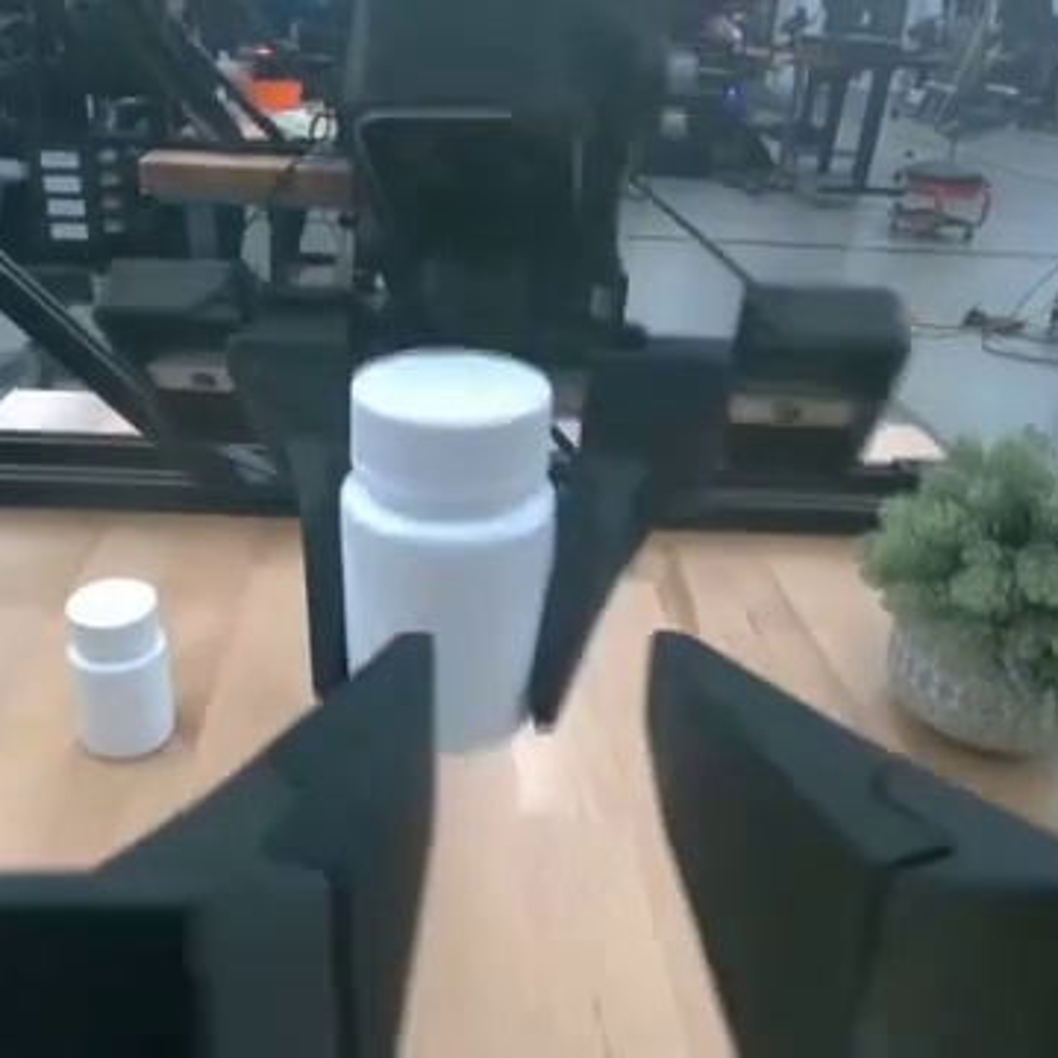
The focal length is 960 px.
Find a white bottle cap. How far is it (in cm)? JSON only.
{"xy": [454, 407], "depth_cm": 16.3}
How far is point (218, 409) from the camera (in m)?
0.24
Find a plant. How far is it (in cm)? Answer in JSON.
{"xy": [1030, 559], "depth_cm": 38.4}
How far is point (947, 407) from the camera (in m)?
3.23
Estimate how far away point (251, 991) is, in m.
0.04
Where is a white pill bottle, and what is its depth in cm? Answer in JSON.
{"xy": [448, 498], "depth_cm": 16.2}
